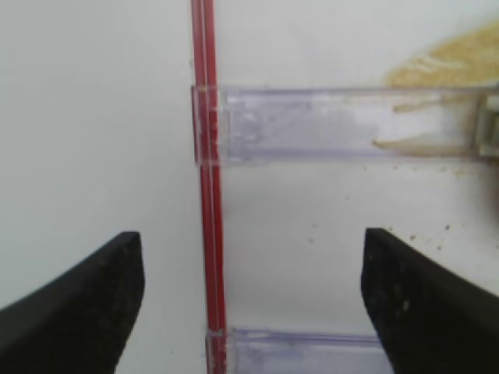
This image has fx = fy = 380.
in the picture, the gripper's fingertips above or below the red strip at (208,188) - Below.
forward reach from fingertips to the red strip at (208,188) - 8 cm.
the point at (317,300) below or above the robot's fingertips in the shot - Below.
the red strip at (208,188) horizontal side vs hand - Left.
